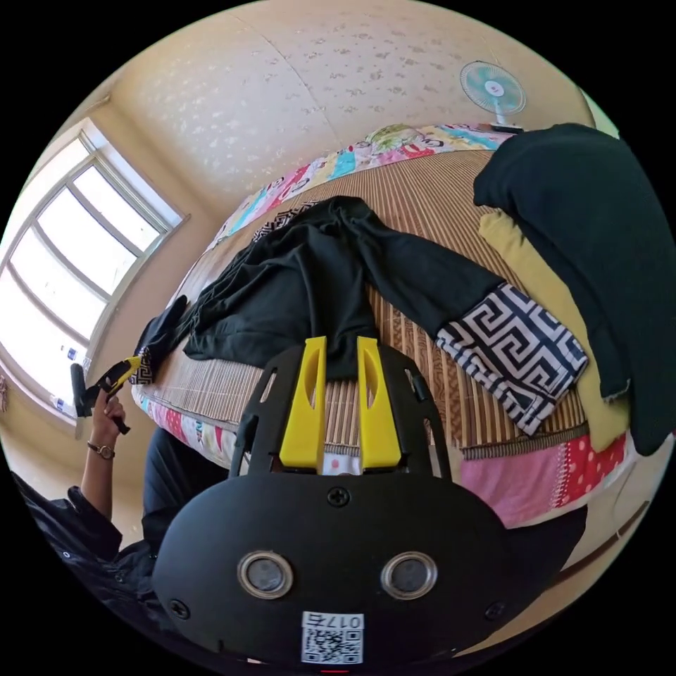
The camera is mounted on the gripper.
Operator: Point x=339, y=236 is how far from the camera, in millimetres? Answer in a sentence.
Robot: The distance from the camera to point x=339, y=236 is 356 millimetres.
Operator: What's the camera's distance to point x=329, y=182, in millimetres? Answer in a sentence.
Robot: From the lens, point x=329, y=182 is about 657 millimetres away.
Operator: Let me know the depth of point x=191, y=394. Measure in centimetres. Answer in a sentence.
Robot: The distance from the camera to point x=191, y=394 is 35.2 centimetres.
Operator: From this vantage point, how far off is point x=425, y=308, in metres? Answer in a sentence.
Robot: The z-distance from the camera to point x=425, y=308 is 0.212 metres.
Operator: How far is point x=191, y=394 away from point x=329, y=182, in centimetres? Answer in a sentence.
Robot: Going straight from point x=191, y=394 to point x=329, y=182 covers 88.4 centimetres.
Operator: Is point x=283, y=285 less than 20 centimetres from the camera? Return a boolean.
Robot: false
